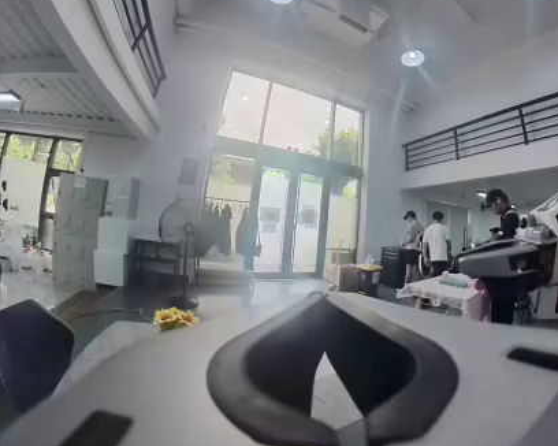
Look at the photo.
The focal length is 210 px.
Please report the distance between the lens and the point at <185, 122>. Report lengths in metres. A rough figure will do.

3.57 metres

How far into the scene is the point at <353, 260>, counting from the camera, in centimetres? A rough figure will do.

498 centimetres

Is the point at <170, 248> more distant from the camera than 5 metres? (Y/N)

N

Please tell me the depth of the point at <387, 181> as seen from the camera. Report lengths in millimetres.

4944 millimetres

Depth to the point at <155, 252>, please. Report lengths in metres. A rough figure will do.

3.44 metres

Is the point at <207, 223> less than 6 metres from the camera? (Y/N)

Y

